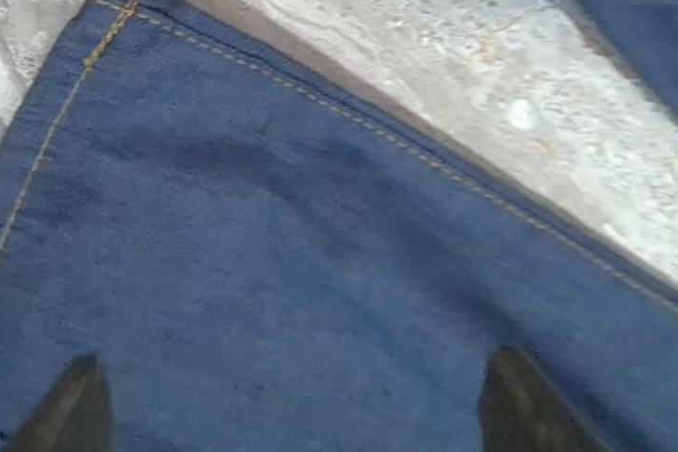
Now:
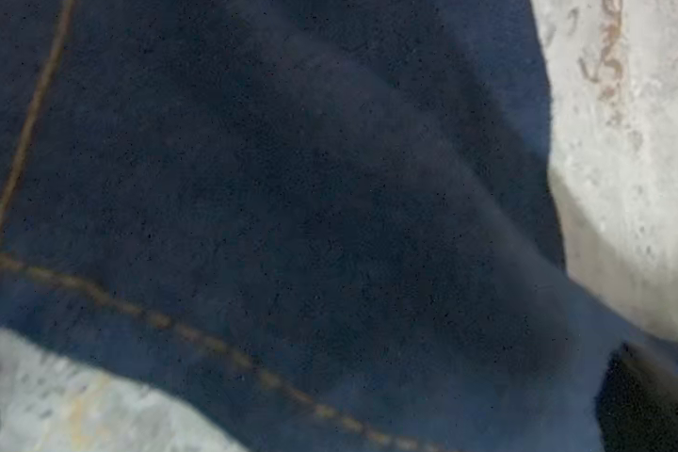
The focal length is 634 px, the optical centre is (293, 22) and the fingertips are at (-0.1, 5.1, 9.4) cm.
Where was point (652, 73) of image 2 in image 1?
out of view
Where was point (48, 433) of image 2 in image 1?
[471, 56]
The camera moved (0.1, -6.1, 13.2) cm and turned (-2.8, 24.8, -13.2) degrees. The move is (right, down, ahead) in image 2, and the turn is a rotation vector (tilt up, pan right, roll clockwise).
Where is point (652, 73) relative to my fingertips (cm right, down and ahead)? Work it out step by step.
Match in image 1: out of view, so can't triangulate
Estimated depth ≈ 19.0 cm
Right of the camera = (x − centre x) × depth ÷ focal length = (652 − 293) × 19.0 ÷ 634 = 10.8 cm
Down from the camera = (y − centre y) × depth ÷ focal length = (73 − 22) × 19.0 ÷ 634 = 1.5 cm
Offset = (right, down, depth) − fingertips = (10.8, 1.5, 19.0) − (-0.1, 5.1, 9.4) = (10.9, -3.6, 9.6) cm
If I closed now, would that point be between the fingertips? no
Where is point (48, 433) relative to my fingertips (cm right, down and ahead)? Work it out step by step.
Match in image 1: (471, 56)
Lens distortion: small
With the camera's turn undone = (471, 56) rotated by (2.8, -24.8, 13.2) degrees = (185, 32)
Parallax in y = 32 − 433 = -401 px
Pixels from centre = 32 − 22 = 10 px
Depth = (focal length × move down − pixels from centre × move ahead) ÷ parallax = (634 × (-6.1) − 10 × 13.2) ÷ (-401) = (-3867.4 − 132) ÷ (-401) = -3999.4 ÷ (-401) = 10.0 cm
Right of the camera ≈ -3.9 cm
Down from the camera ≈ 6.0 cm
Offset = (right, down, depth) − fingertips = (-3.9, 6.0, 10.0) − (-0.1, 5.1, 9.4) = (-3.8, 0.9, 0.6) cm
If I closed now, would that point be between the fingertips? maybe
